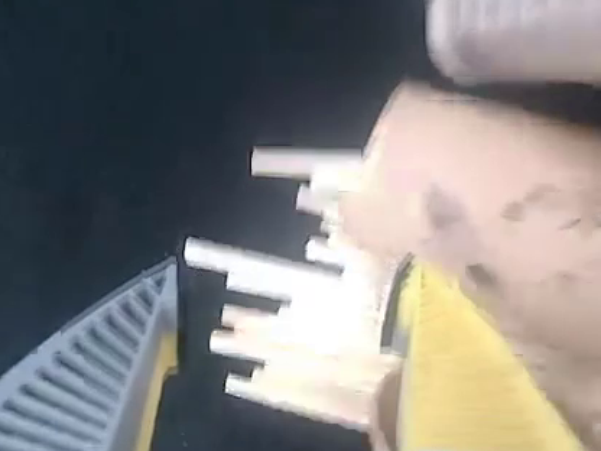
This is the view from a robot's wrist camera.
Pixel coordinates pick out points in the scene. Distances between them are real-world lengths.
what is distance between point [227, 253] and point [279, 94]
Approx. 6.3 cm.
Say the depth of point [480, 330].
Approx. 11.4 cm.
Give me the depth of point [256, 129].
Approx. 24.0 cm.
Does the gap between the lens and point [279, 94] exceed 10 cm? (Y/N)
Y.
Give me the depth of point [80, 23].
Approx. 22.7 cm.
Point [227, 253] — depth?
Approx. 24.8 cm.
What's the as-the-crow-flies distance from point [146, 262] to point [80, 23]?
Approx. 9.1 cm.
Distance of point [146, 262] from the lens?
Approx. 24.7 cm.
